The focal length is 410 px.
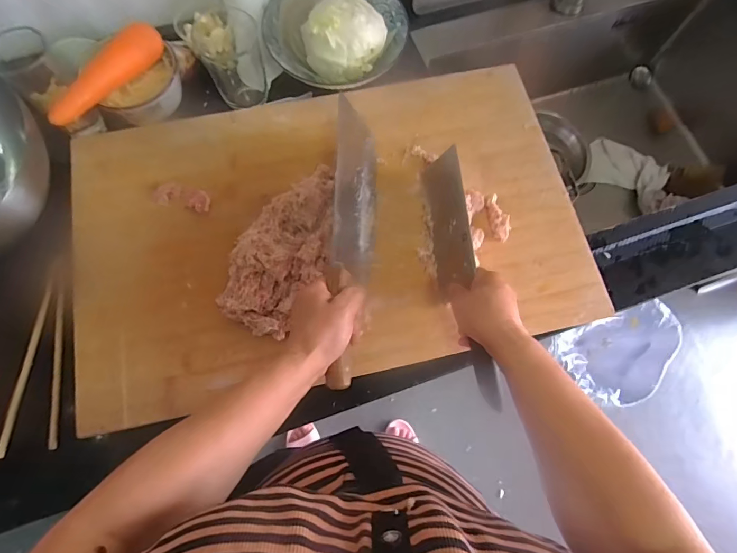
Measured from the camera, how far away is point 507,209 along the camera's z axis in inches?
21.60

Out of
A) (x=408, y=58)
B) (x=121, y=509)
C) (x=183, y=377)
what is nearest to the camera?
(x=121, y=509)

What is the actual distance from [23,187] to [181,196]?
0.160 meters

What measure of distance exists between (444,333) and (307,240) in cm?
20.0

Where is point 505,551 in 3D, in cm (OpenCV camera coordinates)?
(7.7, 15.4, 23.0)

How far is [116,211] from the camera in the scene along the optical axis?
525 millimetres

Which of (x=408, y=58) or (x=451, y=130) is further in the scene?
(x=408, y=58)

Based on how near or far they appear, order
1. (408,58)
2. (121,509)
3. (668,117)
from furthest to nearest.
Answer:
(668,117)
(408,58)
(121,509)

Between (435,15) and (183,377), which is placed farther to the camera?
(435,15)

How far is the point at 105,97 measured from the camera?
0.514 m

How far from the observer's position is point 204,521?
232 millimetres

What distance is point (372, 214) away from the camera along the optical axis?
0.507m

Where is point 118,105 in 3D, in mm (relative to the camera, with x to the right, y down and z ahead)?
(-318, -217, 520)

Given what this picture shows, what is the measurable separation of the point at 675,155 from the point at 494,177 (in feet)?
1.603

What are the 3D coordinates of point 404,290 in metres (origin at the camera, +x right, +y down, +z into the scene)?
(0.046, 0.018, 0.518)

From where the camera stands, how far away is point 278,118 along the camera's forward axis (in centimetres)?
57.8

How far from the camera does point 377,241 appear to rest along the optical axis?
532 millimetres

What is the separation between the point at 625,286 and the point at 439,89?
371 millimetres

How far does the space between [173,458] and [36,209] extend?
37.8cm

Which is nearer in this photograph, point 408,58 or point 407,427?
point 408,58

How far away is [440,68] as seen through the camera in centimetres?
64.1

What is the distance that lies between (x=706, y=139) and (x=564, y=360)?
2.499 ft

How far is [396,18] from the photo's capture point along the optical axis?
57.5 centimetres
